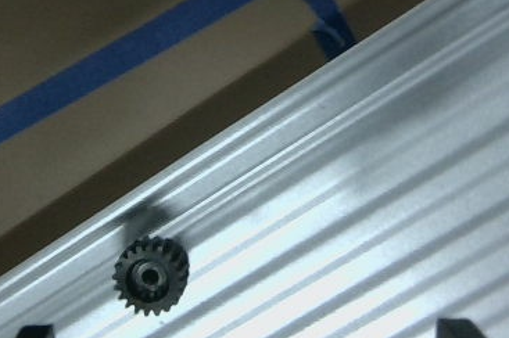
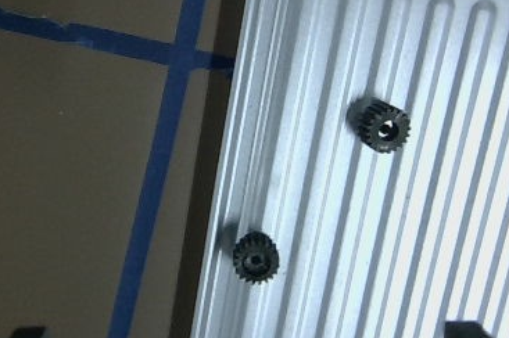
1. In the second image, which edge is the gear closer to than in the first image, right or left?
Right.
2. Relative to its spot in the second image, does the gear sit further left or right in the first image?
Left.
